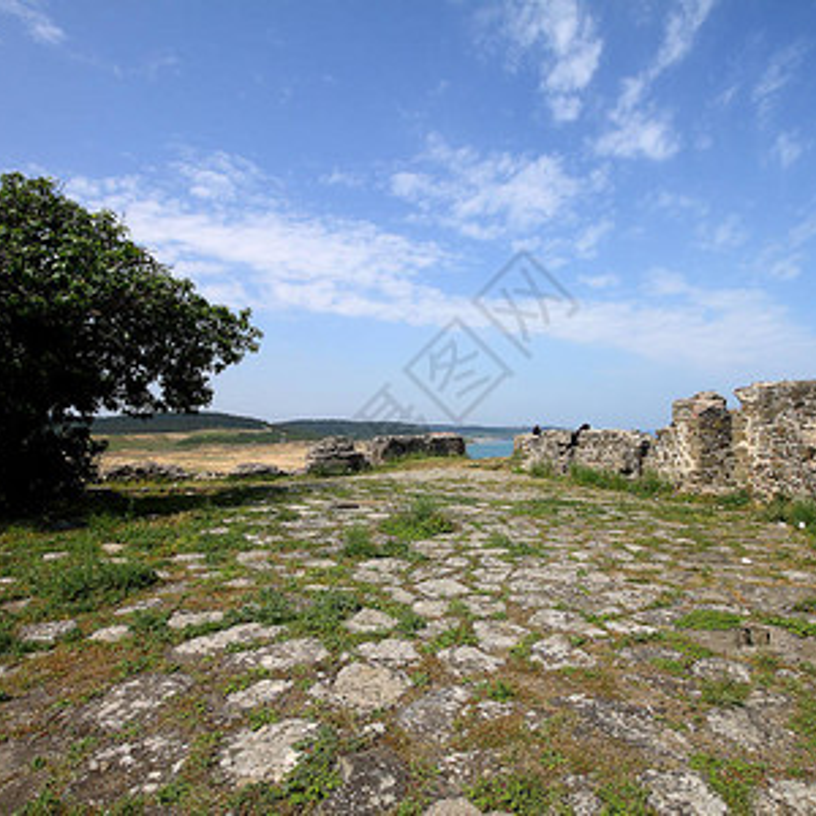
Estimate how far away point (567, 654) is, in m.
3.06
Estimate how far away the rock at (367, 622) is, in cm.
351.7
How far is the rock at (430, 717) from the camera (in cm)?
244.7
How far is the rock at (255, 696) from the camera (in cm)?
257.8
